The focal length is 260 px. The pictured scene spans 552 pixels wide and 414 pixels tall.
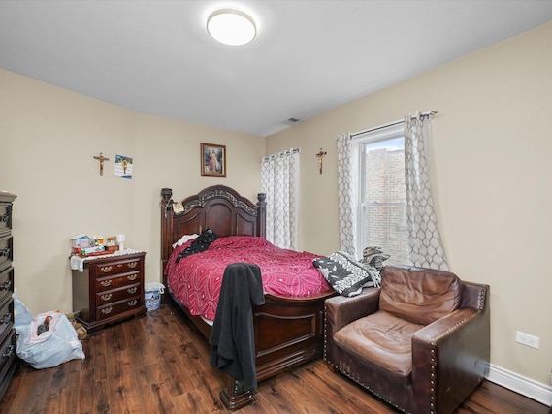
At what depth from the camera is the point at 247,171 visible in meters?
4.81

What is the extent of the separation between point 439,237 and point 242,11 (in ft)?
7.99

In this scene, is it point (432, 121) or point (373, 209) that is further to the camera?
point (373, 209)

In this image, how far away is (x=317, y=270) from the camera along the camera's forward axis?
102 inches

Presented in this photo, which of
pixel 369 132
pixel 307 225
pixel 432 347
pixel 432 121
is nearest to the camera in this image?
pixel 432 347

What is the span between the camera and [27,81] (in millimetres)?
2818

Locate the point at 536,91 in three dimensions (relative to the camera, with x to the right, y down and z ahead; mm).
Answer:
(1925, -851, 1900)

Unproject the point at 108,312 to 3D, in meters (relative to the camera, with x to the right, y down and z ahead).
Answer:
(-1.84, 1.16, 2.96)

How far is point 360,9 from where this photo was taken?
5.84ft

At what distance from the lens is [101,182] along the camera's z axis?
3.40 meters

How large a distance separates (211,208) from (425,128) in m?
3.15

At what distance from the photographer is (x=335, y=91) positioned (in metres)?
3.04

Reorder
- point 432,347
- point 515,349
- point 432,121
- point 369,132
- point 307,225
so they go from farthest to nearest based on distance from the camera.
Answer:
point 307,225 → point 369,132 → point 432,121 → point 515,349 → point 432,347

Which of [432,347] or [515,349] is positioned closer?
[432,347]

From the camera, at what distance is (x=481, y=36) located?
2017 mm

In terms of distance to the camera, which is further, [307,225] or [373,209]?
[307,225]

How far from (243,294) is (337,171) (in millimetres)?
2259

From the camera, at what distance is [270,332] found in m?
2.05

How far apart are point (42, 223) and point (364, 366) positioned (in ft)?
11.4

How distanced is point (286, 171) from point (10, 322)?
3464 mm

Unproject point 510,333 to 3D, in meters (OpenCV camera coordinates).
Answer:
(1.82, 0.98, 2.01)

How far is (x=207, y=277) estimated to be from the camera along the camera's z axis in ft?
7.97

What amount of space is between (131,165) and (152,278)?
163cm
